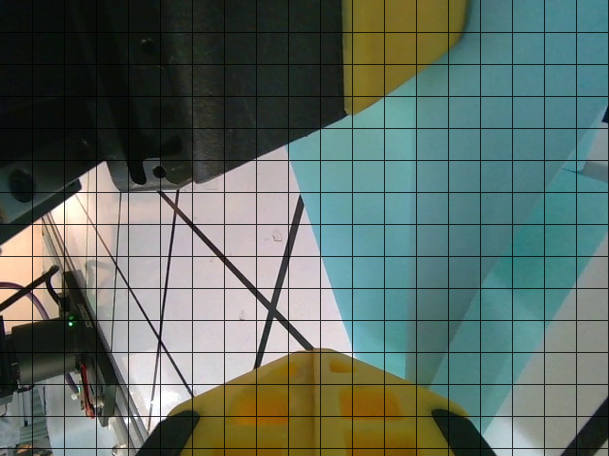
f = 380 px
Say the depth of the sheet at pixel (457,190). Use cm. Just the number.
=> 9.3
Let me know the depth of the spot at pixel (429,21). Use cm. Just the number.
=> 7.6
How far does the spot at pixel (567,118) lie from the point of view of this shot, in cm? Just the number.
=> 7.4
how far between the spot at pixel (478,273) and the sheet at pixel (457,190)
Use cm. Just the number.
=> 2.1
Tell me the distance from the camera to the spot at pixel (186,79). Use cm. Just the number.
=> 6.9
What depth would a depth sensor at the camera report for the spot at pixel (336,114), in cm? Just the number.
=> 7.3
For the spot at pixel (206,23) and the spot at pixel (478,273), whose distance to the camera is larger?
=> spot at pixel (478,273)
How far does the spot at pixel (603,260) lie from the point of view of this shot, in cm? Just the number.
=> 7.2
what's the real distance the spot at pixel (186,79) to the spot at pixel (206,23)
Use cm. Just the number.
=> 1.0
